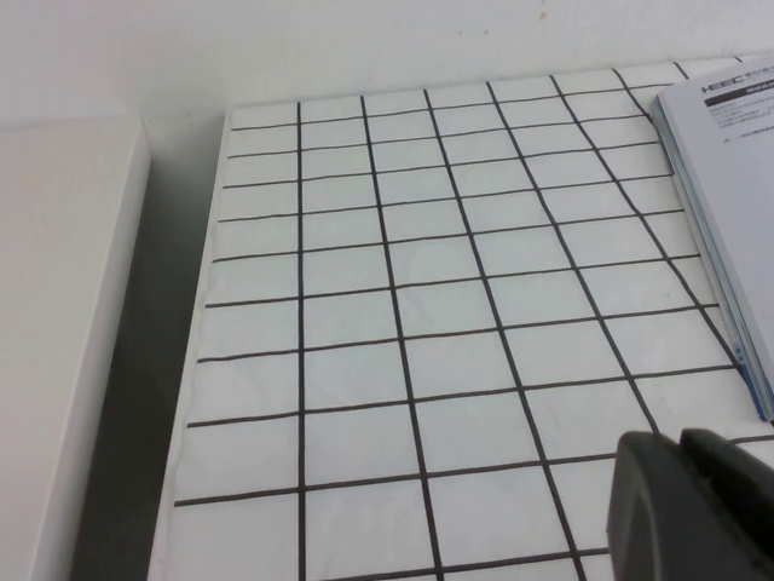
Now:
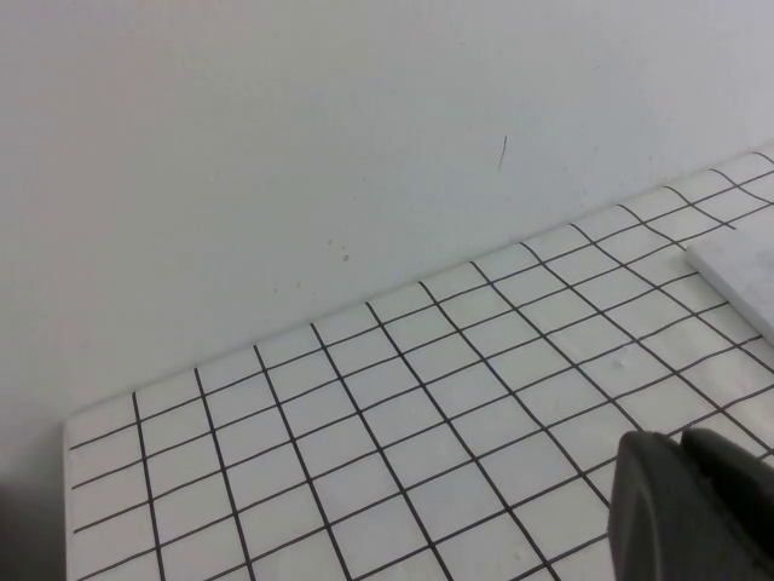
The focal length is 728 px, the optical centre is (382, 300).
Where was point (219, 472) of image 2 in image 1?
[369, 175]
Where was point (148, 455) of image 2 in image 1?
[303, 149]
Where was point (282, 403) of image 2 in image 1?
[442, 138]
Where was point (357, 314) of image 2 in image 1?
[537, 83]
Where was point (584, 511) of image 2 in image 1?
[750, 280]
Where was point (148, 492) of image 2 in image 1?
[298, 175]
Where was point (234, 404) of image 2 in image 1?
[394, 129]
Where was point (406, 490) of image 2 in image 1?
[557, 226]
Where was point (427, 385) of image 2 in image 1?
[599, 152]
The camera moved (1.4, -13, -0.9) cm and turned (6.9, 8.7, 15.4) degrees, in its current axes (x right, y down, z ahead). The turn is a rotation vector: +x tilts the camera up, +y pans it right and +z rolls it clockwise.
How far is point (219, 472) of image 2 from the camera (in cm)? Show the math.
In image 1: (369, 175)
Lens distortion: small
Corrected for the turn = (369, 175) rotated by (-6.9, -8.7, -15.4) degrees = (238, 284)
Shift in y = 284 - 472 = -188 px
Pixels from centre = 284 - 300 = -16 px
Depth = (focal length * move down - pixels from centre * move ahead) / shift = (728 * (-13) - (-16) * (-0.9)) / (-188) = (-9464 - 14.4) / (-188) = -9478.4 / (-188) = 50.4 cm
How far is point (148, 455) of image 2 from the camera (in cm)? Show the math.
In image 1: (303, 149)
Lens distortion: small
Corrected for the turn = (303, 149) rotated by (-6.9, -8.7, -15.4) degrees = (165, 276)
Shift in y = 276 - 455 = -179 px
Pixels from centre = 276 - 300 = -24 px
Depth = (focal length * move down - pixels from centre * move ahead) / shift = (728 * (-13) - (-24) * (-0.9)) / (-179) = (-9464 - 21.6) / (-179) = -9485.6 / (-179) = 53.0 cm
